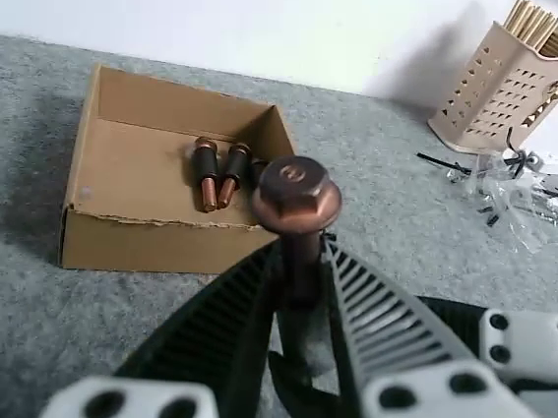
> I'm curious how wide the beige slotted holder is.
~5.0 in
